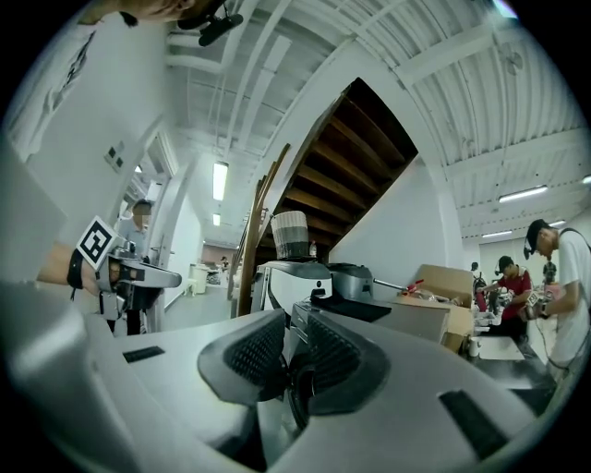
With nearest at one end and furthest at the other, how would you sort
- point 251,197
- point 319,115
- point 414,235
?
point 319,115 → point 414,235 → point 251,197

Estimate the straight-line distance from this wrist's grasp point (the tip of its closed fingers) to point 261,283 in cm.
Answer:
117.5

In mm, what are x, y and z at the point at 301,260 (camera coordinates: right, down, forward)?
(52, 168, 1132)

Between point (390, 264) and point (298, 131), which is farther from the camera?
point (390, 264)

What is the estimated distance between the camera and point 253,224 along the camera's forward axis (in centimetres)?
192.8

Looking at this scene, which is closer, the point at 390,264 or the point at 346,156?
the point at 346,156

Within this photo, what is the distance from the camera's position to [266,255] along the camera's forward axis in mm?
2084

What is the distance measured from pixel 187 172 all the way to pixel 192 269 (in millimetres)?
3066

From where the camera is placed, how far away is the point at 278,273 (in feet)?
3.437

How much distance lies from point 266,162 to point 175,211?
4.102 feet

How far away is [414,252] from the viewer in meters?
1.334

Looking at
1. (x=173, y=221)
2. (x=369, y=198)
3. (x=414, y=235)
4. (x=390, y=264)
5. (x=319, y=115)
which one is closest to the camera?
(x=319, y=115)

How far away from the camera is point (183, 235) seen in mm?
2603

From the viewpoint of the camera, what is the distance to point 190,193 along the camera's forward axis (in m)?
2.584

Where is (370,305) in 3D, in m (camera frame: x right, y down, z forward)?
(0.387, 0.336, 0.625)

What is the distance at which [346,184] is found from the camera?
1625 millimetres

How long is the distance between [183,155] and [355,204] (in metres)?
2.467

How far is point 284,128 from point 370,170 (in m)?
1.108

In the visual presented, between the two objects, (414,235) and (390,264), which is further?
(390,264)

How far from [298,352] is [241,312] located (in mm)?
1420

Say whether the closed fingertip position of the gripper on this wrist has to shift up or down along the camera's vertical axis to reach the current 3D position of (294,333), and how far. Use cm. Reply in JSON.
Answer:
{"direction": "down", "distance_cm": 39.7}

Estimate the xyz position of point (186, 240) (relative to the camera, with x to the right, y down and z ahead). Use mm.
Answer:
(-2593, 24, 2858)

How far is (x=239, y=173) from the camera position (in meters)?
2.238

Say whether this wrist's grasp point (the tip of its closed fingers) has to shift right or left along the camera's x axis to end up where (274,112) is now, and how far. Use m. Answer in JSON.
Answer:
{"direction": "left", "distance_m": 0.215}

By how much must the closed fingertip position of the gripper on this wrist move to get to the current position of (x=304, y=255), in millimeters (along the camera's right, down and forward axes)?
(89, 90, 1140)

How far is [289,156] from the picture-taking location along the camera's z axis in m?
1.421

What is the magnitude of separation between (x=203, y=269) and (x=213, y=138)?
3.499 metres
